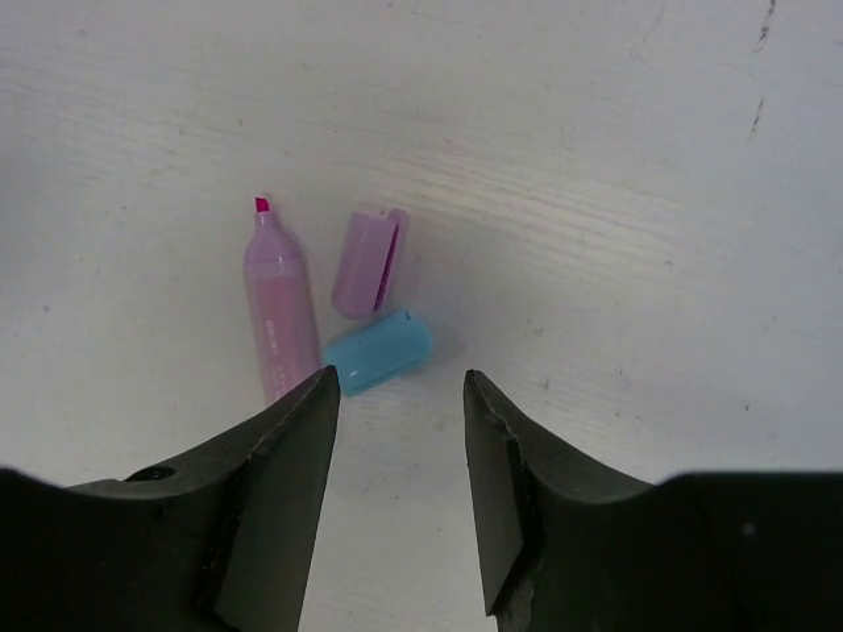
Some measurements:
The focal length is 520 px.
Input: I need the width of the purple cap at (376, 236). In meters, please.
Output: Looks like 0.020 m.
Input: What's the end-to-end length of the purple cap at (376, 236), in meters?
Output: Estimated 0.040 m.
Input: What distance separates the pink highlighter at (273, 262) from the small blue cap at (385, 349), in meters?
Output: That's roughly 0.057 m.
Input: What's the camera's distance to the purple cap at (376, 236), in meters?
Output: 0.191 m, roughly.
